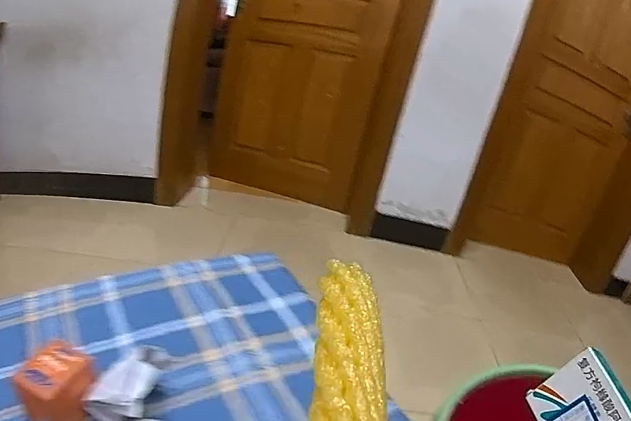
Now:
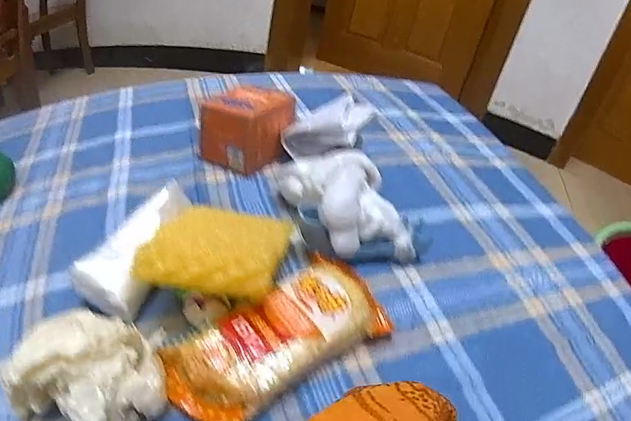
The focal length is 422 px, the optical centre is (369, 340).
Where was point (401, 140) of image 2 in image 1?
[214, 361]
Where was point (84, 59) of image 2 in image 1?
out of view
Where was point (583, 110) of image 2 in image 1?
[473, 193]
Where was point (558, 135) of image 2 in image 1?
[450, 223]
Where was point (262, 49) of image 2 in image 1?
[153, 174]
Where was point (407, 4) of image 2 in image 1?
[290, 110]
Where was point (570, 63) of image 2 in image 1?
[453, 149]
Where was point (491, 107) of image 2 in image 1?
[379, 208]
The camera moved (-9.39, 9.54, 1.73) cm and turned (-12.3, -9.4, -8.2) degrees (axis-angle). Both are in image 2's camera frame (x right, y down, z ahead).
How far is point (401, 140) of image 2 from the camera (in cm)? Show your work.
Same point in image 1: (214, 361)
Lens distortion: too large to triangulate
Depth by eye ≈ 32.1 cm
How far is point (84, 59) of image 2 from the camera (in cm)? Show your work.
Same point in image 1: out of view, so can't triangulate
Depth by eye ≈ 137.4 cm
